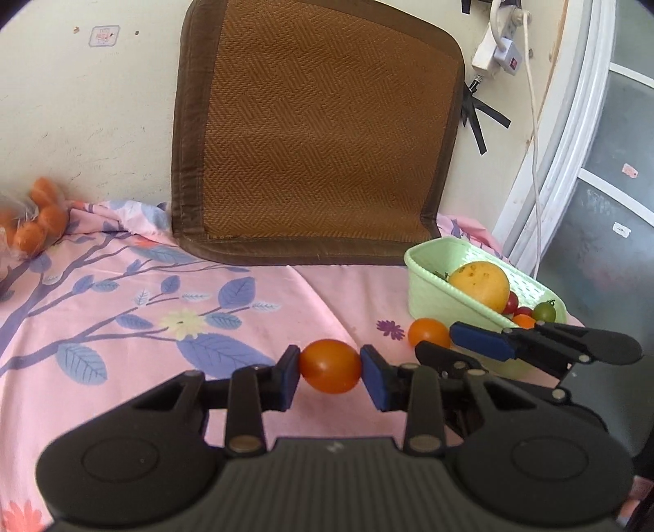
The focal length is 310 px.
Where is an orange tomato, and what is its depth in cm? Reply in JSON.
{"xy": [330, 365], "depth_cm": 13.6}
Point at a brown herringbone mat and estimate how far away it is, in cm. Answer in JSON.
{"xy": [319, 135], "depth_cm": 32.7}
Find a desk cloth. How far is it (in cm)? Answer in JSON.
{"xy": [122, 327], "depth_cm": 16.5}
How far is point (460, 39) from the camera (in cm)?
32.4
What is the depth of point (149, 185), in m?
0.290
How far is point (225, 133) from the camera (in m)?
0.285
